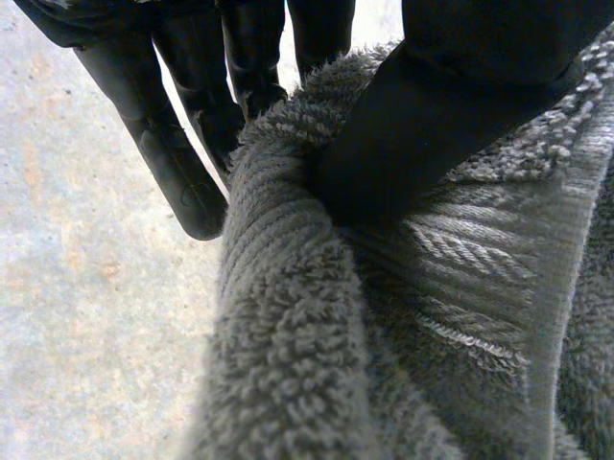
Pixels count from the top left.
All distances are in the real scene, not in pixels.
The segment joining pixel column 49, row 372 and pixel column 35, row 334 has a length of 67mm.
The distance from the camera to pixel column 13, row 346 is 613mm.
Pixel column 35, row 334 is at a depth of 623mm.
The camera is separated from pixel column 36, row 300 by 629mm.
